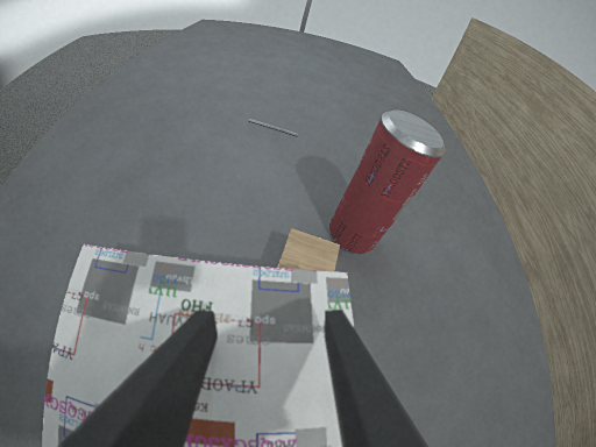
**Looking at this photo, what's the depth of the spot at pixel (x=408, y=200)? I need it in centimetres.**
20 centimetres.

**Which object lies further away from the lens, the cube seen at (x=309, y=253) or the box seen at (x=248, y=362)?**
The cube.

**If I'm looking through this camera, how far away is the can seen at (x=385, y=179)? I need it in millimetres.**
181 millimetres.

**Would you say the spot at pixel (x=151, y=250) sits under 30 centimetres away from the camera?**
Yes.

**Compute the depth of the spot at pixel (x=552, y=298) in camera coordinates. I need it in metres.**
0.37 metres.

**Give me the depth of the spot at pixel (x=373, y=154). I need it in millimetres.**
182 millimetres.

